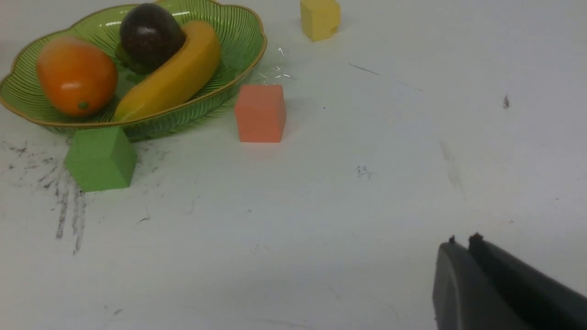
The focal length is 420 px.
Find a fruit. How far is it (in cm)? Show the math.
Location: (76, 68)
Edge pixels: (45, 45), (105, 104)
Span in the image = sqrt((105 - 45)**2 + (104 - 45)**2) = 84 px
Physical span ~ 7.6 cm
Distance from the camera = focal length * physical span / span in the image = 420 * 7.6 / 84 = 38.0 cm
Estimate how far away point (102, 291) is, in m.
0.260
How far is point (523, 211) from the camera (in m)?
0.278
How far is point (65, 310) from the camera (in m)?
0.253
